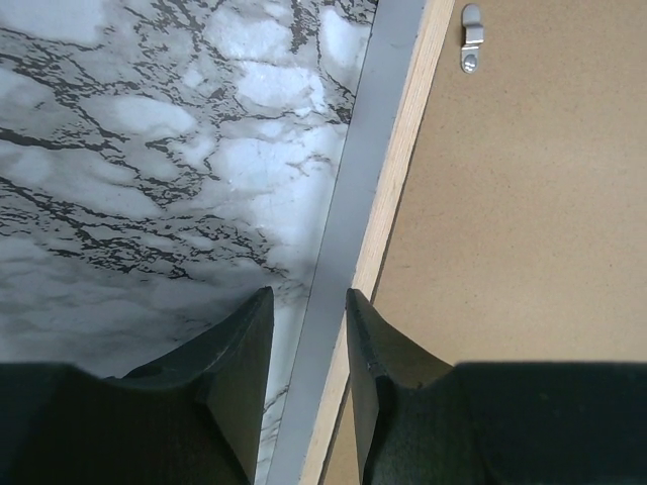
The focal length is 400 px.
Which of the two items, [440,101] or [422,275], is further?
[422,275]

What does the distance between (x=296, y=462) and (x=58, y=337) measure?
12.5 cm

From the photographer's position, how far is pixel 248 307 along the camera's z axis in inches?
4.75

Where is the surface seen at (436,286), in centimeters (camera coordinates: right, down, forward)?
(5.9, 2.1, 21.3)

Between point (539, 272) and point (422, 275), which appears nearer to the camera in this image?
point (422, 275)

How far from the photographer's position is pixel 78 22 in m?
0.08

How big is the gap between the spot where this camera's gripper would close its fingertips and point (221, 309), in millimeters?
32

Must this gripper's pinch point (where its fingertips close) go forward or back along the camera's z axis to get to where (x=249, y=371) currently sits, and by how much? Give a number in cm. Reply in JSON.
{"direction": "back", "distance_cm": 4.2}

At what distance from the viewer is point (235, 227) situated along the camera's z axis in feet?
0.43

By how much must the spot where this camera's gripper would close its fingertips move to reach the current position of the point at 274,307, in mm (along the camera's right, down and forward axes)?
(-14, 5, 9)

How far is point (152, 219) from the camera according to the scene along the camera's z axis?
0.366 feet

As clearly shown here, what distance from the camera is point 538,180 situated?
0.724ft

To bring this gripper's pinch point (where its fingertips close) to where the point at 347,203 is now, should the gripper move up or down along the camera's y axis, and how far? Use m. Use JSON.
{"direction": "up", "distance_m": 0.036}

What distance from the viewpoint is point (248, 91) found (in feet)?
0.38

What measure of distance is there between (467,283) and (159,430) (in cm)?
19.9

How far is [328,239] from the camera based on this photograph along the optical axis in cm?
16.0

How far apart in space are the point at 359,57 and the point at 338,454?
20.5 cm

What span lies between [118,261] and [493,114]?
0.570 ft

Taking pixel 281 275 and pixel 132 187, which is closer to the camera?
pixel 132 187

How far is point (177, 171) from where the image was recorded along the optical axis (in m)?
0.11

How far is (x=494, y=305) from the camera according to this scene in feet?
0.80

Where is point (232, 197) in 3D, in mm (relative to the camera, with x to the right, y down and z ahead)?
(-30, -16, 126)

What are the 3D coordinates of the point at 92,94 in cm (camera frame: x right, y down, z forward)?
(-5.4, -3.5, 9.1)

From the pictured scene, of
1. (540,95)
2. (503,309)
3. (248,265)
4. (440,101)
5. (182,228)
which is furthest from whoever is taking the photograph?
(503,309)

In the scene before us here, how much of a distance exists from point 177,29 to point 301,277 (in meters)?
0.10

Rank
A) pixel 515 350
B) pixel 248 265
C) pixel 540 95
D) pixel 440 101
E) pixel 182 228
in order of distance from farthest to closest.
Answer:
pixel 515 350 → pixel 540 95 → pixel 440 101 → pixel 248 265 → pixel 182 228

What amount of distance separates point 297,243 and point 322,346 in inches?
1.85
